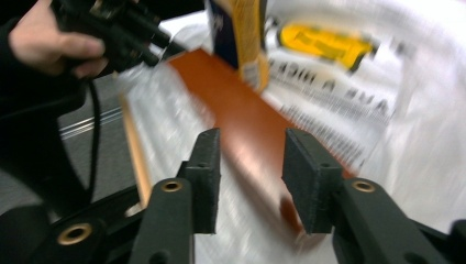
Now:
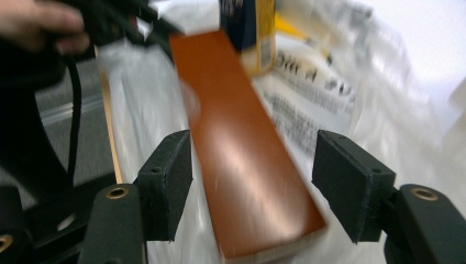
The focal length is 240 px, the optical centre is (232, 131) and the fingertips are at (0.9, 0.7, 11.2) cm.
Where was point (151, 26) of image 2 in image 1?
[163, 50]
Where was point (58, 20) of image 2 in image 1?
[81, 47]
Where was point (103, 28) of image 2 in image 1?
[122, 52]
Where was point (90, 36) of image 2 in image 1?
[109, 61]
